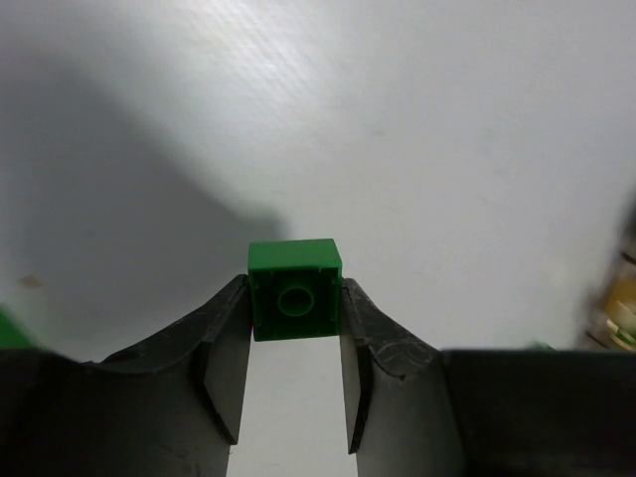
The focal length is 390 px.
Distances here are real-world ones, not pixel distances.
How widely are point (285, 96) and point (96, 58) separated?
6.5 centimetres

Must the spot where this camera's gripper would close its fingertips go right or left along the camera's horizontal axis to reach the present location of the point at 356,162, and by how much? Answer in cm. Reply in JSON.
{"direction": "right", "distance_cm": 2.6}

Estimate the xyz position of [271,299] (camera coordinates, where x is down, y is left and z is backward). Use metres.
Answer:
(0.020, 0.014, -0.138)

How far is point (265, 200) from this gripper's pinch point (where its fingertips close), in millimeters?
42

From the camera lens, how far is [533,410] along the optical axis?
30 mm

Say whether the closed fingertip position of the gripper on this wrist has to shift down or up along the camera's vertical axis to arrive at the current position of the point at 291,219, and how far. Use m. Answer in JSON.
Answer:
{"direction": "up", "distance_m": 0.027}

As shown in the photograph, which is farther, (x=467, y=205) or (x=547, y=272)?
(x=547, y=272)

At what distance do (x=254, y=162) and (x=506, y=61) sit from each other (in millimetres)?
128

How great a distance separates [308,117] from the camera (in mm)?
158

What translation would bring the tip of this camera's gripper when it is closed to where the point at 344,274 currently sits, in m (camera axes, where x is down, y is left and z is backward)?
(0.000, -0.023, -0.054)

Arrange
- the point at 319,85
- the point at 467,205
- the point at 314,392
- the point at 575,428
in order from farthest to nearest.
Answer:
the point at 314,392 > the point at 467,205 > the point at 319,85 > the point at 575,428

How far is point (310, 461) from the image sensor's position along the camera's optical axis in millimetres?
271

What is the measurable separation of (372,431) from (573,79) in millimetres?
220

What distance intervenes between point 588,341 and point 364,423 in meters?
0.34

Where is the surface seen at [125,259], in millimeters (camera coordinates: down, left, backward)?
(7, 75, -157)

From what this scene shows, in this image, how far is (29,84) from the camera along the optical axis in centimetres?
12.0

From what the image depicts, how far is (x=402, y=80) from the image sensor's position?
167 mm

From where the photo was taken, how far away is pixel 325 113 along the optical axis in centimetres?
16.0

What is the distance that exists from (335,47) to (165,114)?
0.227 feet

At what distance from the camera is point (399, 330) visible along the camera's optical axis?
9.2 centimetres

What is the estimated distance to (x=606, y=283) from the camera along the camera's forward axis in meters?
0.31

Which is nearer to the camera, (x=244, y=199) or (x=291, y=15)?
(x=291, y=15)

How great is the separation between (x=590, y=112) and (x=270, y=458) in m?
0.28

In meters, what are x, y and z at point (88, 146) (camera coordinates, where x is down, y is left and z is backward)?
(-0.033, 0.077, -0.134)

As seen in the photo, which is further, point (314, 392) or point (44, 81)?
point (314, 392)

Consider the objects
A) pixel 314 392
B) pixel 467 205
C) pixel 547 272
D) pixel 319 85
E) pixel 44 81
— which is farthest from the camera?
pixel 547 272

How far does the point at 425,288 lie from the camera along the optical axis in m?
0.23
